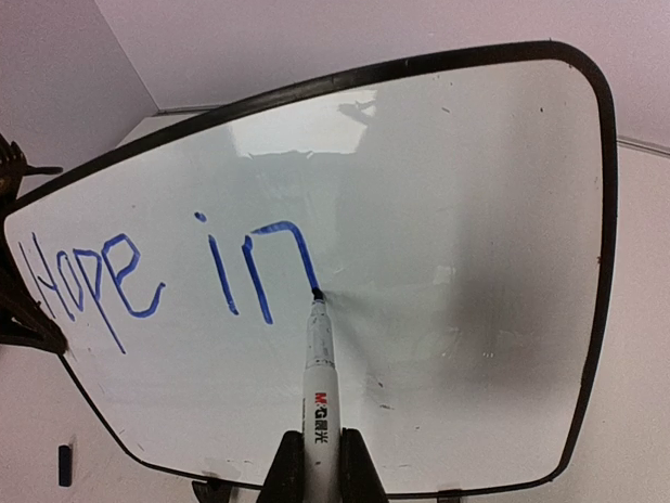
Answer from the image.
deeper object, the spot at (372,21) vs the white marker at (318,385):
spot at (372,21)
range to the spot at (467,242) (cm):
11
the spot at (249,395) distance from lens (cm):
17
closer to viewer the spot at (627,340) vs the spot at (395,270):
spot at (395,270)
camera depth of the spot at (252,172) (cm):
12
camera depth of the spot at (498,490) (cm):
16
Euclidean distance the white marker at (318,385) to the spot at (467,242) (cm):
6
